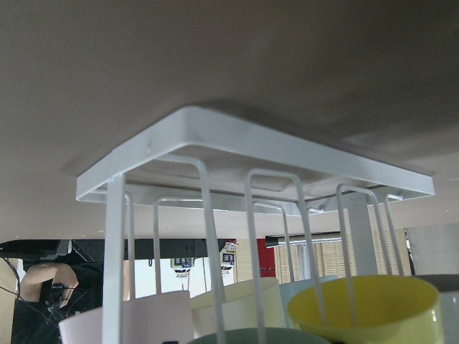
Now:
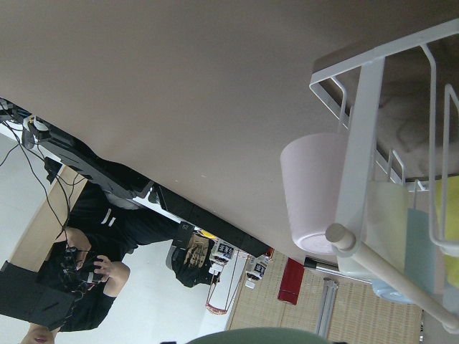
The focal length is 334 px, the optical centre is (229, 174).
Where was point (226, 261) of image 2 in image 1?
[188, 270]
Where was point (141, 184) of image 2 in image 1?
[52, 245]
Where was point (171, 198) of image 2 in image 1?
[92, 244]
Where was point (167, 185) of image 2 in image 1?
[79, 238]
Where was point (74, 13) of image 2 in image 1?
out of view
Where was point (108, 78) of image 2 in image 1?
out of view
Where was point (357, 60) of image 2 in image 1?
[102, 170]
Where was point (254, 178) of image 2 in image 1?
[150, 224]
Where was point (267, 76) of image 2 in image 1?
[30, 187]
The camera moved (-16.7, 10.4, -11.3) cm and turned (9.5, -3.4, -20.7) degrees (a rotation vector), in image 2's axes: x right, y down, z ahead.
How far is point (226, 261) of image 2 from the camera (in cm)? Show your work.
In image 1: (188, 270)
Lens distortion: small
With the camera's turn undone = (188, 270) rotated by (-9.5, 3.4, 20.7) degrees = (163, 312)
Disparity in x = 163 - 226 = -63 px
Pixels from centre = 163 - 229 = -66 px
Depth = (focal length × move right - pixels from centre × move ahead) / disparity = (334 × (-16.7) - (-66) × (-11.3)) / (-63) = (-5577.8 - 745.8) / (-63) = -6323.6 / (-63) = 100.4 cm
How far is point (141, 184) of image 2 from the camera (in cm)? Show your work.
In image 1: (52, 245)
Lens distortion: small
With the camera's turn undone = (52, 245) rotated by (-9.5, 3.4, 20.7) degrees = (48, 236)
Disparity in x = 48 - 141 = -93 px
Pixels from centre = 48 - 229 = -181 px
Depth = (focal length × move right - pixels from centre × move ahead) / disparity = (334 × (-16.7) - (-181) × (-11.3)) / (-93) = (-5577.8 - 2045.3) / (-93) = -7623.1 / (-93) = 82.0 cm
